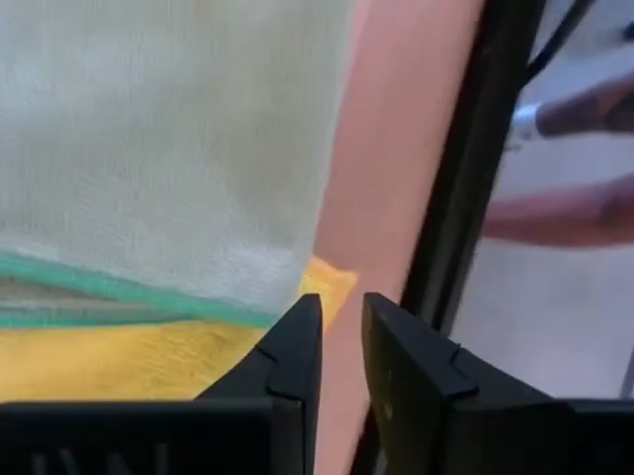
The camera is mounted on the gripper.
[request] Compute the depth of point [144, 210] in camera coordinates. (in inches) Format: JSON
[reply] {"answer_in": 5.0}
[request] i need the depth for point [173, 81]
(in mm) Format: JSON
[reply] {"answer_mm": 130}
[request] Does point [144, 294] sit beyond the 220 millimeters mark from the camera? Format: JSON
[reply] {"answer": false}
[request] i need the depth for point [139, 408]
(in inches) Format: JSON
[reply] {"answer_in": 1.4}
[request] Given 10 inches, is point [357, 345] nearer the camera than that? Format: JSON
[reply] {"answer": true}
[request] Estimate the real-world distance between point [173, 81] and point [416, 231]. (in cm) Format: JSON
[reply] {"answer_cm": 10.9}
